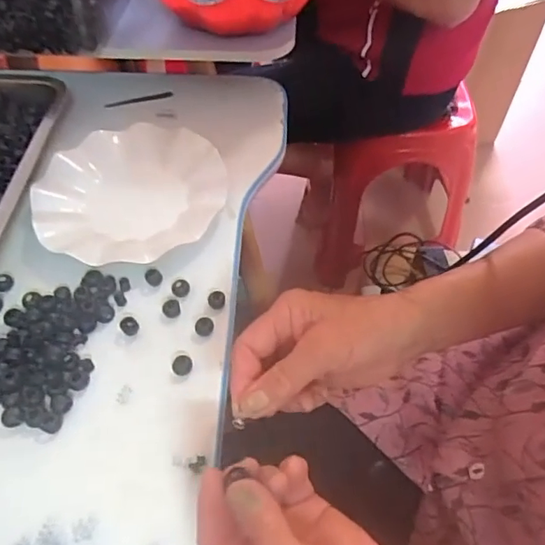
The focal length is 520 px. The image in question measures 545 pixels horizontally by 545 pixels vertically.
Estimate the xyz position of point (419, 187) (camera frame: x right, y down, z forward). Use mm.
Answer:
(390, -226, 1347)

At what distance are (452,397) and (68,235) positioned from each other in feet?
1.232

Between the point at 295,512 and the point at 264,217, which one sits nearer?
the point at 295,512

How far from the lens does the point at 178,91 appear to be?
2.084 feet

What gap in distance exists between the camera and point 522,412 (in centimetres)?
33.1

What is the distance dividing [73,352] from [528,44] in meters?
1.280

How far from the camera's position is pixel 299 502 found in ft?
1.135

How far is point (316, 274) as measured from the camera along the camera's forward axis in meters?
1.240

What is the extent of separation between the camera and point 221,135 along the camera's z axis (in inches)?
22.70

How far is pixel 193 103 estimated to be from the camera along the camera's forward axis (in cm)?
62.2

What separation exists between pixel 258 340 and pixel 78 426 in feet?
0.535

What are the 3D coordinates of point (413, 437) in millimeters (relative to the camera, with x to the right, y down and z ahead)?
(119, 138, 442)

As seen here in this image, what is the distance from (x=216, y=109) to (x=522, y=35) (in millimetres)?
959

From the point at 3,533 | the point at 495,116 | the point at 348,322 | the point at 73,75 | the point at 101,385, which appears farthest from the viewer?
the point at 495,116

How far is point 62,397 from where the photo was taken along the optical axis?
0.416 m

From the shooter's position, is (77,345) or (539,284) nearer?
(539,284)

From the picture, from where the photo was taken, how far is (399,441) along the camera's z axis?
444mm

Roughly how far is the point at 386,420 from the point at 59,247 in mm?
330

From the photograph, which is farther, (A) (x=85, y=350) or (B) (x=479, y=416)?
(A) (x=85, y=350)

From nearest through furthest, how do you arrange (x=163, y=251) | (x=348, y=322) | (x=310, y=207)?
(x=348, y=322), (x=163, y=251), (x=310, y=207)

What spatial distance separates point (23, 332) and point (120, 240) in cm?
11.8

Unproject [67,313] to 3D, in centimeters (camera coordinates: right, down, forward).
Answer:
(-17.1, 3.3, 45.7)

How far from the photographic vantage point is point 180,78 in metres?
0.649
